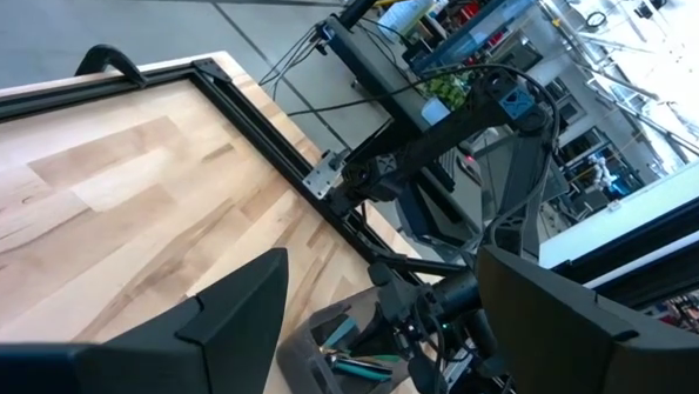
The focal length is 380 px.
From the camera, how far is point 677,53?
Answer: 4.007 meters.
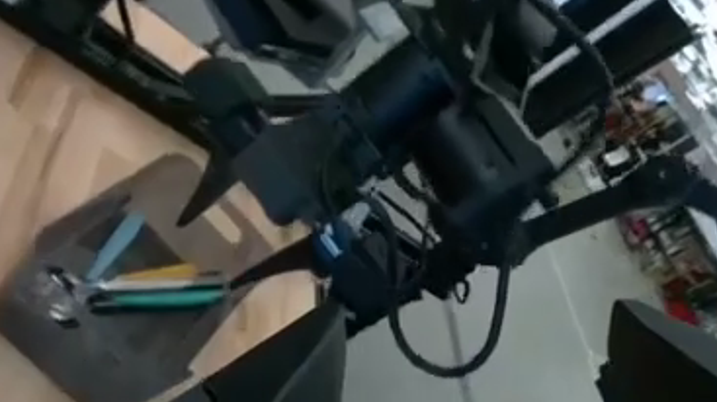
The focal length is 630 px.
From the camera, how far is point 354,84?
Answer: 0.389 meters.
